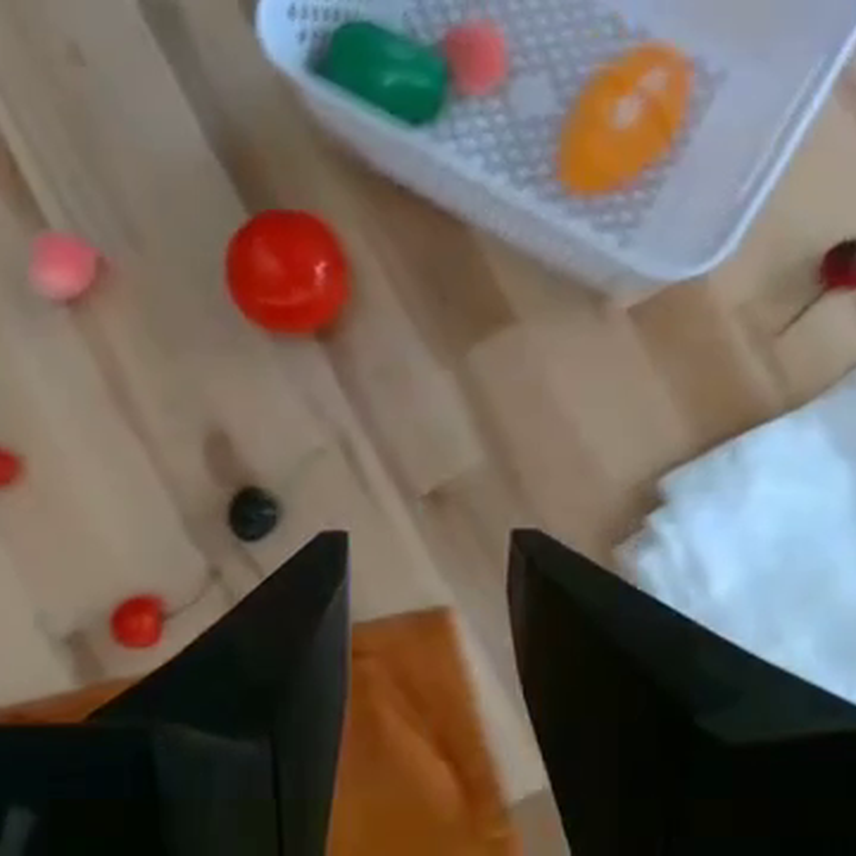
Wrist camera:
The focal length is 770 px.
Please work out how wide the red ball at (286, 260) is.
~51 mm
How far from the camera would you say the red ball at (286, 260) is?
~324 mm
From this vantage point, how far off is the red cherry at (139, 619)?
~349 mm
